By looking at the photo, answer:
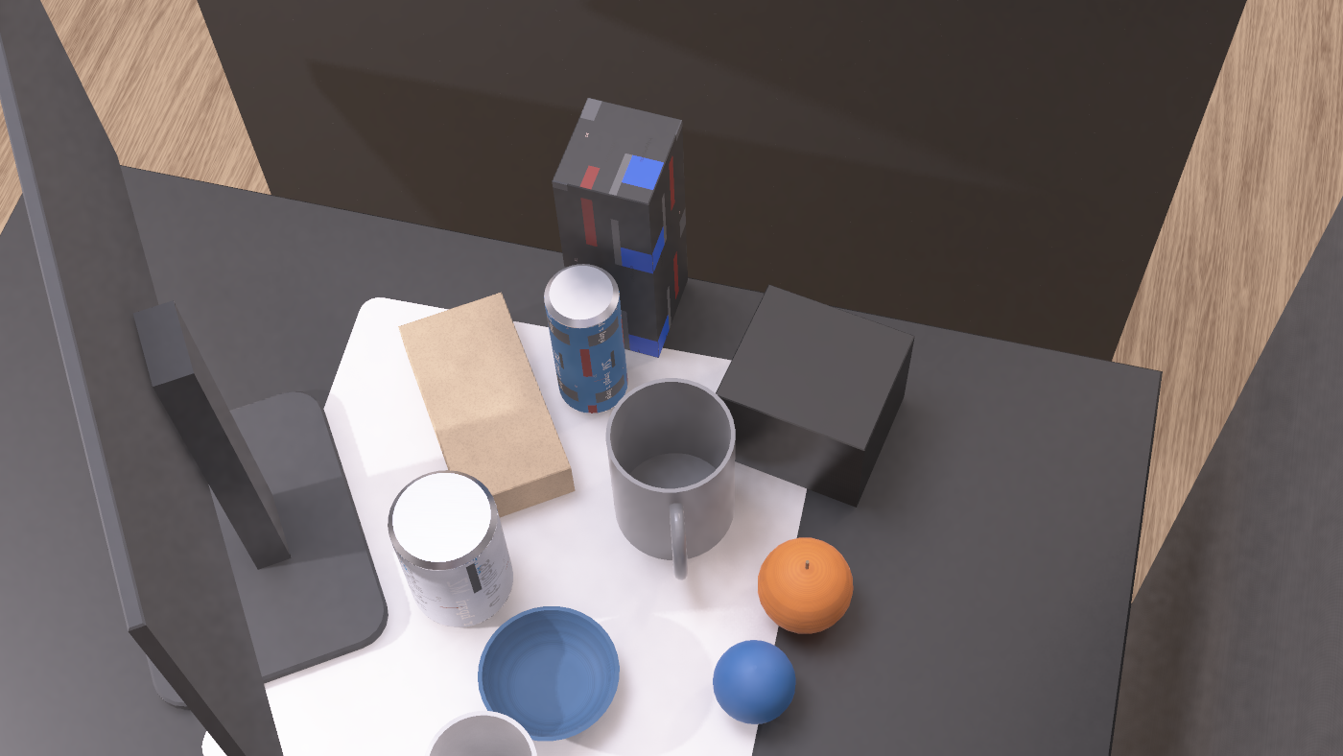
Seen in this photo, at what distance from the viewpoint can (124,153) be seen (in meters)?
2.402

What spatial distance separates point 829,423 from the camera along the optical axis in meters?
1.234

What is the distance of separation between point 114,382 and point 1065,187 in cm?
99.9

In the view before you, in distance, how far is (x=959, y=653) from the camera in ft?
4.088

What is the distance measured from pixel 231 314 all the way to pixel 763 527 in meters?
0.458

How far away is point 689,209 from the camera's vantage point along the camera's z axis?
6.015 ft

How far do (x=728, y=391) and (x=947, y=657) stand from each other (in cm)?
24.2

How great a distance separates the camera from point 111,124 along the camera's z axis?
242.8cm

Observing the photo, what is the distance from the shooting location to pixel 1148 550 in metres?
2.073

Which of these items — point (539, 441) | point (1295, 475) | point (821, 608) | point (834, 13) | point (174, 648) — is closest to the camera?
point (174, 648)

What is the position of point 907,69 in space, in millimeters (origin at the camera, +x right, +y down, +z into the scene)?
(208, -272, 1561)

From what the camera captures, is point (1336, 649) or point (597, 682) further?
point (597, 682)

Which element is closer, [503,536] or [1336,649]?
[1336,649]

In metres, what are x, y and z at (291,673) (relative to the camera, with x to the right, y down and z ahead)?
(-0.268, 0.208, 1.247)

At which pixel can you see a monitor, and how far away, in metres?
(180, 437), 1.111 metres

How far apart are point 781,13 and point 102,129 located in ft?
1.934

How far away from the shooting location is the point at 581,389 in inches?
51.61

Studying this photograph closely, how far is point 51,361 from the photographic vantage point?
1386 mm
